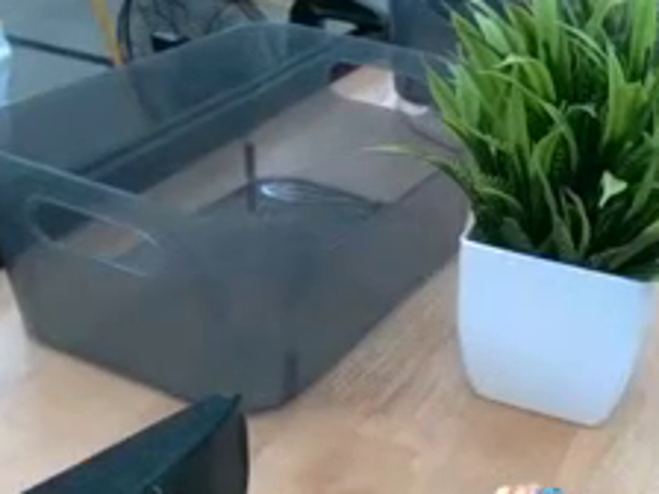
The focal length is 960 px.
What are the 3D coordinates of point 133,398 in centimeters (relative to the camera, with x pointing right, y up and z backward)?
(-6.7, -5.3, -35.0)

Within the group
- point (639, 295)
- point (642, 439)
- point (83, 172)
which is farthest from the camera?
point (83, 172)

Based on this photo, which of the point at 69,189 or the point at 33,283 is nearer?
the point at 69,189

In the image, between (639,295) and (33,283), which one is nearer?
(639,295)

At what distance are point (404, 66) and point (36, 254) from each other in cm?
20.7

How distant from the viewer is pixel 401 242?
377 mm

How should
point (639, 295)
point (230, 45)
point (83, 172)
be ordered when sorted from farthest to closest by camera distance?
1. point (230, 45)
2. point (83, 172)
3. point (639, 295)

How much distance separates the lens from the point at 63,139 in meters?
0.390

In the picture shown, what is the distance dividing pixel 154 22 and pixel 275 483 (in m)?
1.879

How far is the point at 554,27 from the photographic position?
291 millimetres

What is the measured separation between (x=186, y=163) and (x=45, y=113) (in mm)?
97

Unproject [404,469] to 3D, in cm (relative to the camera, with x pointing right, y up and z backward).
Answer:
(2.6, -7.4, -31.7)

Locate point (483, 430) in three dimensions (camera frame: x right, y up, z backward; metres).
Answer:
(0.055, -0.065, -0.333)

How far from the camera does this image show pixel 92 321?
35.2cm

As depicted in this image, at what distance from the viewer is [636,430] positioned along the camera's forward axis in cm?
33.2

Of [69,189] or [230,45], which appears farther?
[230,45]

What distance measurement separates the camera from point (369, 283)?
1.203ft

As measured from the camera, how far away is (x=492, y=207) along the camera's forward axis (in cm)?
31.0

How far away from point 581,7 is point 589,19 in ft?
0.043

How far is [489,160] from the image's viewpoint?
1.005 feet

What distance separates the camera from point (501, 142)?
298mm

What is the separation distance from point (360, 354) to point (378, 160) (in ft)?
0.458

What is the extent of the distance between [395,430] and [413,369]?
0.123 ft
